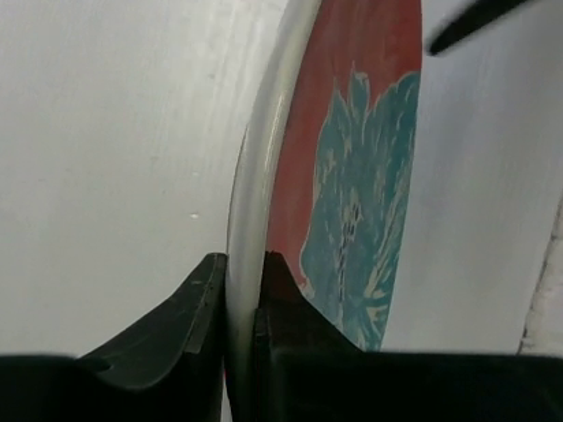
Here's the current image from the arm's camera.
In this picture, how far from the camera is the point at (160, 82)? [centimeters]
approximately 29.2 centimetres
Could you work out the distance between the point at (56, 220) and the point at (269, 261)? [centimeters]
approximately 20.4 centimetres
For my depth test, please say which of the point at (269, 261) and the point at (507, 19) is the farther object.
the point at (507, 19)
